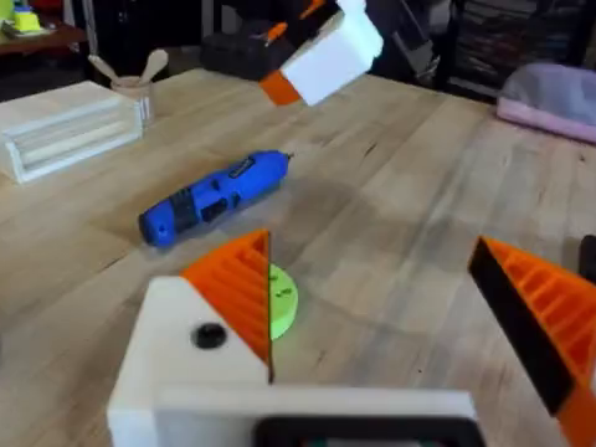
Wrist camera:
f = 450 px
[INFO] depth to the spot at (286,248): 472 mm
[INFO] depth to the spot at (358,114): 799 mm
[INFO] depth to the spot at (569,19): 1650 mm
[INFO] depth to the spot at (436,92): 936 mm
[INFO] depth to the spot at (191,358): 109 mm
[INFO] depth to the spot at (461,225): 544 mm
